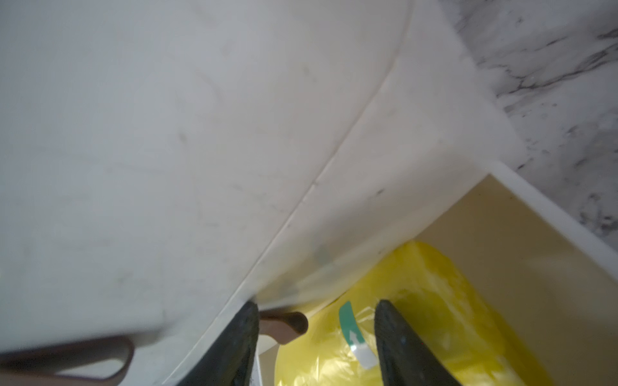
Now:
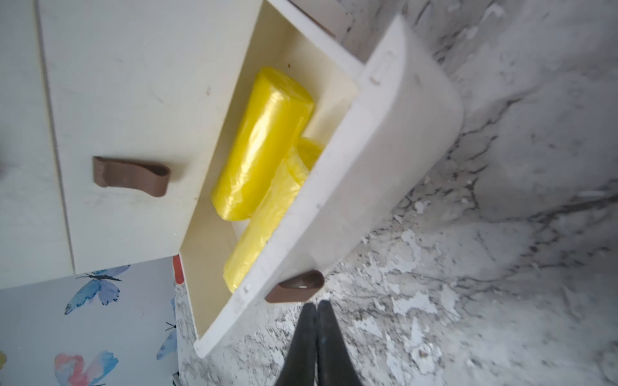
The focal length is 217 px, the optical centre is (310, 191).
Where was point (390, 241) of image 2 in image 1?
out of view
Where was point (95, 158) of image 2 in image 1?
hidden
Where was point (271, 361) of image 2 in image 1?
out of view
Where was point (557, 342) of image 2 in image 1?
out of view
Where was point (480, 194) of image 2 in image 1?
out of view
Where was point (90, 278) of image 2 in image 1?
hidden
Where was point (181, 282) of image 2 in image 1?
hidden
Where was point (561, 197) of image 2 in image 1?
out of view
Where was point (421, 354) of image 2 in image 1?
out of view
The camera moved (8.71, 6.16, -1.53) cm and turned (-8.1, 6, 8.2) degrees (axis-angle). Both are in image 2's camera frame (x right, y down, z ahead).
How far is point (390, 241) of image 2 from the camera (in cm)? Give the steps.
In image 1: out of view, so can't triangulate
Depth by eye ~ 14.4 cm
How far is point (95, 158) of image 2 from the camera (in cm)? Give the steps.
In image 1: hidden, so can't triangulate
Depth by eye ~ 12.1 cm
